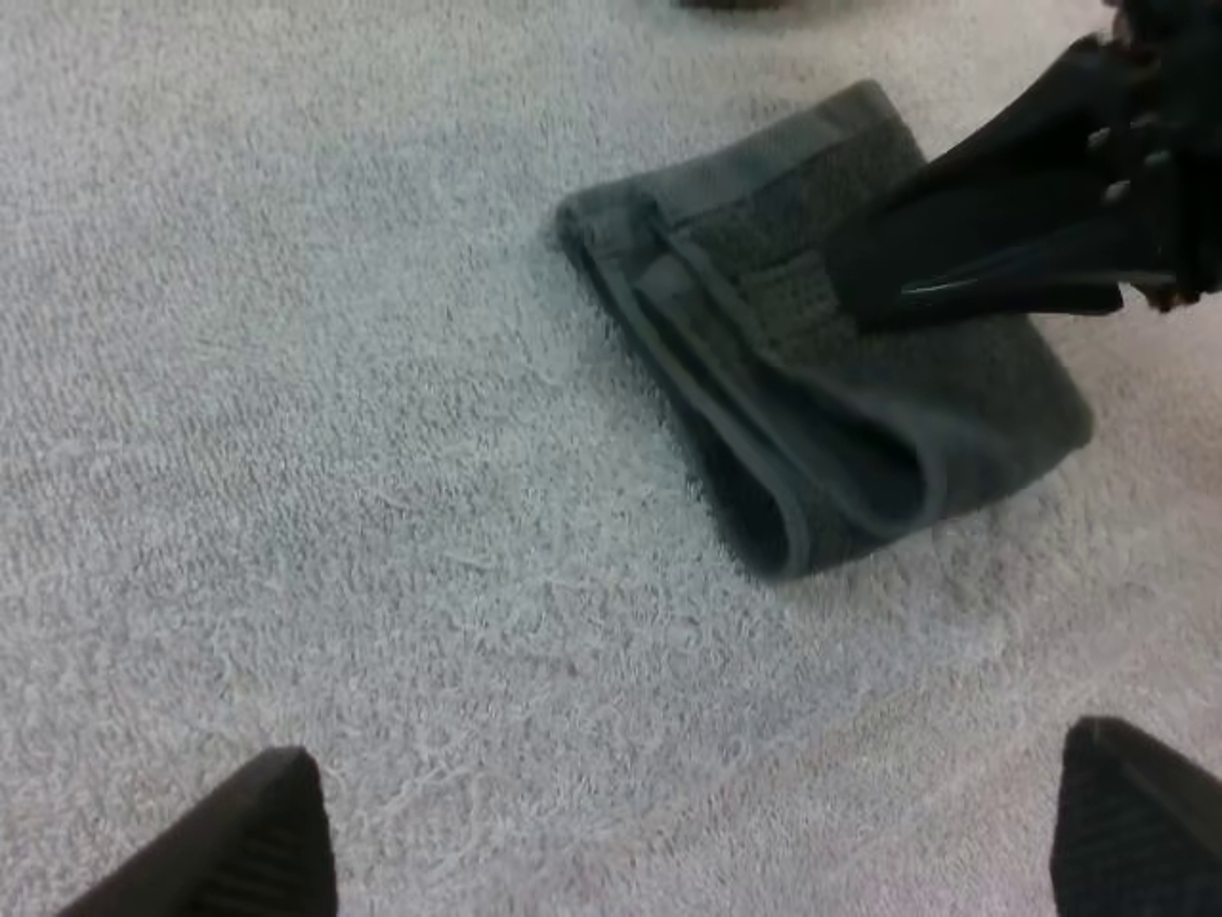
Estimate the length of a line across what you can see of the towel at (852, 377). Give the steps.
Actual size ≈ 13.3 cm
Opposite edges: (726, 150), (933, 522)
Apparent size = √((933 - 726)² + (522 - 150)²) = 426 px
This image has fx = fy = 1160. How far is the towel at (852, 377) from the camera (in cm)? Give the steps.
Distance from the camera = focal length · actual size / apparent size = 1160 · 13.3 / 426 = 36.2 cm
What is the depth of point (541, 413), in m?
0.318
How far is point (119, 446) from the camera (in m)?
0.263
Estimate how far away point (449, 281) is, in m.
0.320
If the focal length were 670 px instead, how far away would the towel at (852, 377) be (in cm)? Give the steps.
Distance from the camera = focal length · actual size / apparent size = 670 · 13.3 / 426 = 20.9 cm
